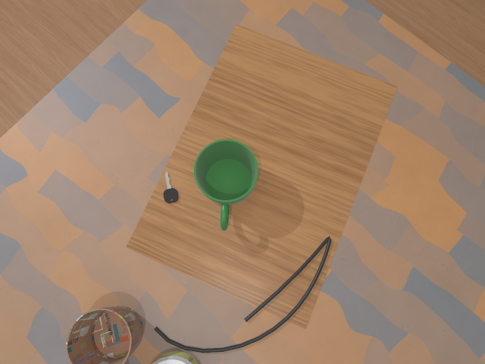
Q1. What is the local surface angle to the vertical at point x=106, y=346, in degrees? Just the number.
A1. 90

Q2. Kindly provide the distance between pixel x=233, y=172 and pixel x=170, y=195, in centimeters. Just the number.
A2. 10.7

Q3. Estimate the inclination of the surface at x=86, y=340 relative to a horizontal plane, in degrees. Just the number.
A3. 86

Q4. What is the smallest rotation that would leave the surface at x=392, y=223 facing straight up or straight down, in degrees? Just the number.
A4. 0

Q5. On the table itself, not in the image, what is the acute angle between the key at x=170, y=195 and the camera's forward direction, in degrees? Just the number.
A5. 11

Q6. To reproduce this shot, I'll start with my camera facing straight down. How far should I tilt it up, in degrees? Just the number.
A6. 12

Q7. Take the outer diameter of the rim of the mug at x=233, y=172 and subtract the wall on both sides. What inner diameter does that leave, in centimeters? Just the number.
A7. 8.7

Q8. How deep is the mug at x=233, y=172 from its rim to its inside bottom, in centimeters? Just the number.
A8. 7.1

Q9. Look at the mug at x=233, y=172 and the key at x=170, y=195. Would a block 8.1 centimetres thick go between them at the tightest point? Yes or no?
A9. no

